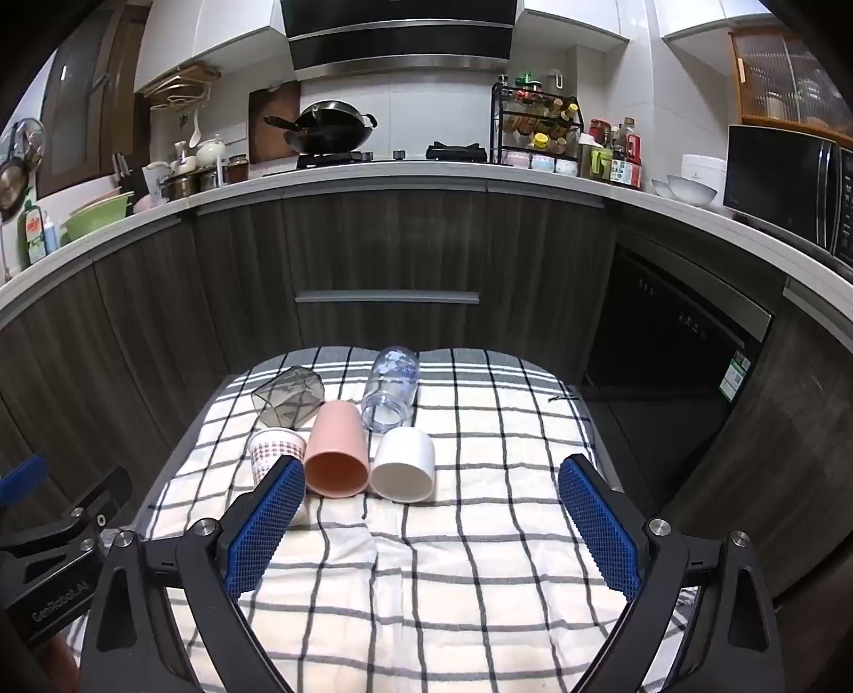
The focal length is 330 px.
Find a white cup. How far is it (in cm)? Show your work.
Pixel: (404, 462)
Edges: (374, 459), (434, 469)
Apparent size = √((434 − 374)² + (469 − 459)²) = 61 px
Actual size ≈ 6.2 cm
Depth = focal length × actual size / apparent size = 330 × 6.2 / 61 = 33.5 cm
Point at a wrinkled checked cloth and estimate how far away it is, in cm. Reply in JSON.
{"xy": [475, 588], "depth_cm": 26.1}
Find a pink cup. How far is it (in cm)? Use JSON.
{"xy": [339, 424], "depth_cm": 35.8}
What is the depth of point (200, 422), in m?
0.983
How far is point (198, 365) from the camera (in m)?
0.966
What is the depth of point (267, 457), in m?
0.311
